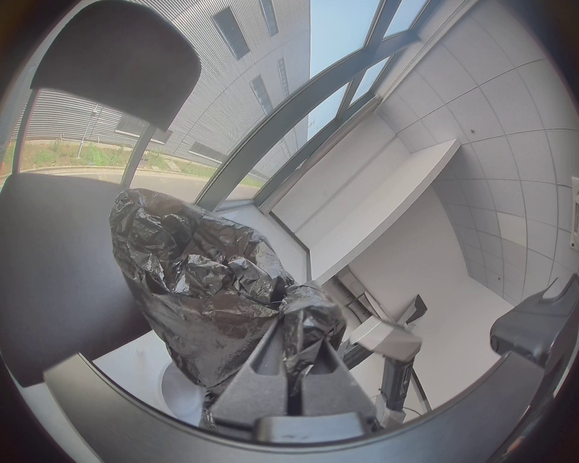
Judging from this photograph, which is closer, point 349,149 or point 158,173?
point 158,173

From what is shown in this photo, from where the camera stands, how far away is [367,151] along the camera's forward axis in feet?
7.877

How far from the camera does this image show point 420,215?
2375mm

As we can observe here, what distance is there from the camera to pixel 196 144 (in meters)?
0.690

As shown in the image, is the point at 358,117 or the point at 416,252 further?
the point at 416,252

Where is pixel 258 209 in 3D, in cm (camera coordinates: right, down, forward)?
(-54.1, -38.9, 266.4)

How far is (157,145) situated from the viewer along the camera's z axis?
0.487m

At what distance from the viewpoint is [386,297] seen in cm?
270.4

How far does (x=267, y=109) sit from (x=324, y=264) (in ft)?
5.917

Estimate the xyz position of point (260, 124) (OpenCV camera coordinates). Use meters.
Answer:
(-0.213, -0.774, 0.970)

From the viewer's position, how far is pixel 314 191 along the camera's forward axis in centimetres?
271.9

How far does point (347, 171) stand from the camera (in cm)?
254.8

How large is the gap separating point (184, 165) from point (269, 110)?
2.233ft

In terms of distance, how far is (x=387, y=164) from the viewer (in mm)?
2378

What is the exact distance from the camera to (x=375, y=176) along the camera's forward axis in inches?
97.36

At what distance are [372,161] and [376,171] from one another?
197mm

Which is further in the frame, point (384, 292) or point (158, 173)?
point (384, 292)

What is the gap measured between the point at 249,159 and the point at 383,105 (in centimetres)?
255.3

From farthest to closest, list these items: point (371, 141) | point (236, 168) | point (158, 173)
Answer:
point (371, 141) > point (236, 168) > point (158, 173)

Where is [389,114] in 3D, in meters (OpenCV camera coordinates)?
(1.659, -1.973, 1.931)

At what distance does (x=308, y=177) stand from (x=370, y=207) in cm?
118.3

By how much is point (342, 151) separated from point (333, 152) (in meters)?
0.164

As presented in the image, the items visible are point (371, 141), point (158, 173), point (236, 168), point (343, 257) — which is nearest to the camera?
point (158, 173)
